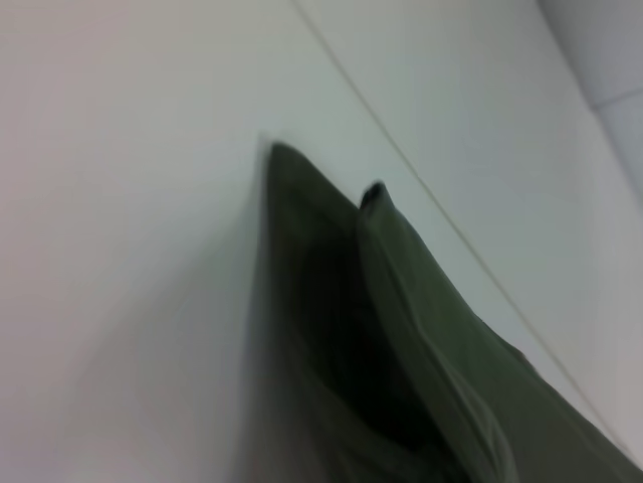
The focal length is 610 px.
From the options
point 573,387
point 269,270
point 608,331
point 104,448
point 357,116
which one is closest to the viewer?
point 104,448

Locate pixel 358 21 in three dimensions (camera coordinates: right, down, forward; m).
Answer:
(0.027, -0.135, 0.373)

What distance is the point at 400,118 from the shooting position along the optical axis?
1.250 ft

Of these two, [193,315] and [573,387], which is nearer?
[193,315]

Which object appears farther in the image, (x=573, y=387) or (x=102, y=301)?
(x=573, y=387)

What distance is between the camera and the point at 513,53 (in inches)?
25.28

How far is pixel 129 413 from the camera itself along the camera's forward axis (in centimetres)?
17.8

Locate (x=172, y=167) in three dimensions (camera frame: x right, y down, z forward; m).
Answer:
(-0.050, -0.028, 0.218)

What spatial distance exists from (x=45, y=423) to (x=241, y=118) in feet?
0.475

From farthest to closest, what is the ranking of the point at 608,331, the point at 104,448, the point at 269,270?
the point at 608,331 → the point at 269,270 → the point at 104,448

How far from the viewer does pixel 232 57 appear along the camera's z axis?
26.4 cm

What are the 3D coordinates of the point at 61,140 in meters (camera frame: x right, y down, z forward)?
(-0.076, -0.031, 0.185)

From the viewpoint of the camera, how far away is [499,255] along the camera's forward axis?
17.38 inches

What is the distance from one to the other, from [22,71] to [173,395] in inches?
4.20

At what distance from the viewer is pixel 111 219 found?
191 millimetres

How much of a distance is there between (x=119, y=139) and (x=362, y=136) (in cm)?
16.4

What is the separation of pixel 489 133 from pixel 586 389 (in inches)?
8.70

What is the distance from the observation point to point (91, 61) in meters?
0.203

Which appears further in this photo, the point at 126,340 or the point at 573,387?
the point at 573,387

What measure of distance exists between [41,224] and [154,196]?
1.68 inches

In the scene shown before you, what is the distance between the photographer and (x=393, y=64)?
0.395 meters

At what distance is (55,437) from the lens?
6.29 inches

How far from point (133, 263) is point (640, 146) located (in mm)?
977
